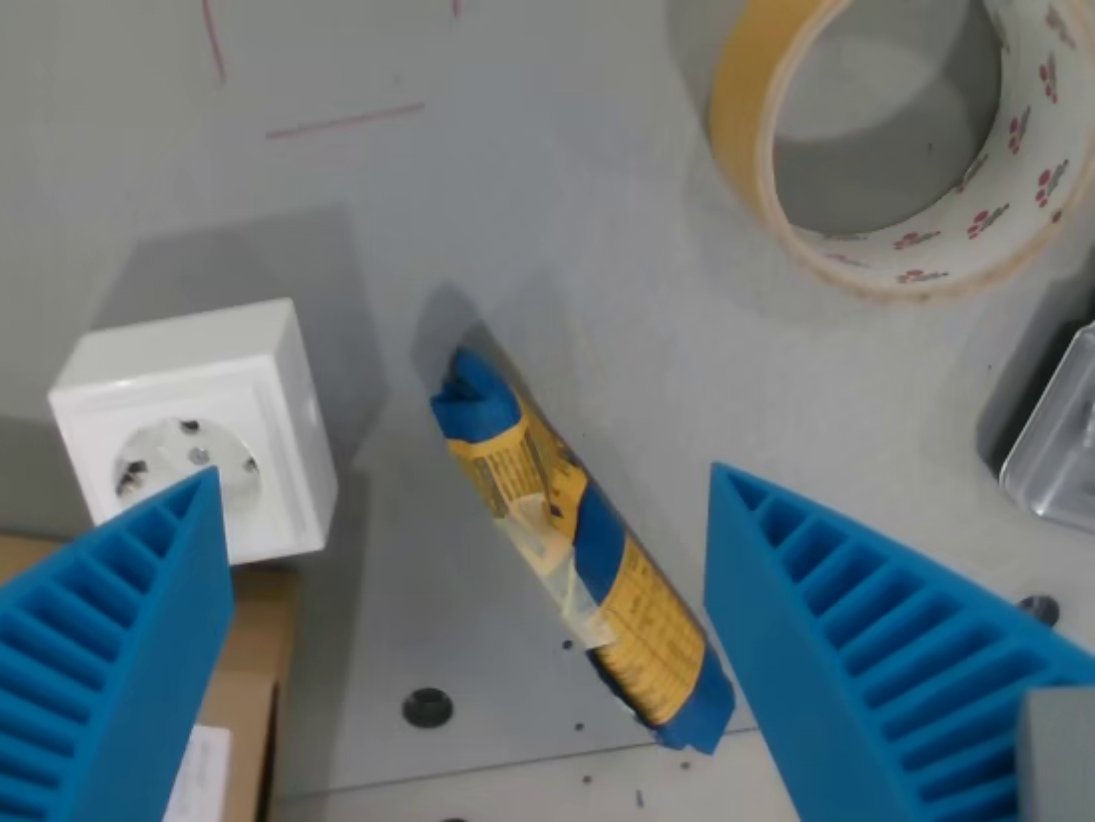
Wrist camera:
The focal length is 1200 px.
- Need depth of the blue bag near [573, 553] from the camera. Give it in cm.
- 35.7 cm
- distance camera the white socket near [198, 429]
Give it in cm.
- 33.4 cm
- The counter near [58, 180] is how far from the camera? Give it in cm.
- 33.5 cm
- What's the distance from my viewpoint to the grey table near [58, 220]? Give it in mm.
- 340 mm
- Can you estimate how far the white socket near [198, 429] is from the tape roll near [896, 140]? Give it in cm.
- 21.0 cm
